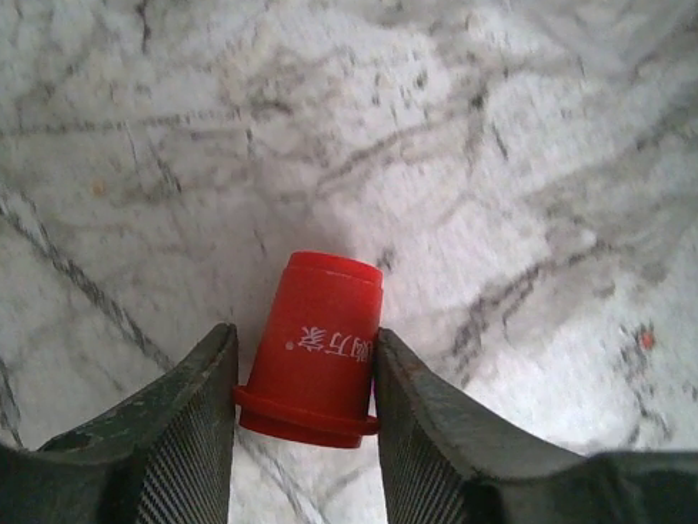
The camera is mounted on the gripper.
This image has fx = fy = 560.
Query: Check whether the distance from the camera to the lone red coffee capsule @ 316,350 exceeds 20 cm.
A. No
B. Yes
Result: A
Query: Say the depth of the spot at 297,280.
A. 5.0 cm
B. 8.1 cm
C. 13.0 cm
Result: C
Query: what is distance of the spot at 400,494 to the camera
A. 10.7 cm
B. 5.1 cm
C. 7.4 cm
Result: A
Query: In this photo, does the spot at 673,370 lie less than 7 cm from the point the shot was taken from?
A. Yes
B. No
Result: B
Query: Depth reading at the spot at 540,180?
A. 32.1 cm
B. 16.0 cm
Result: B
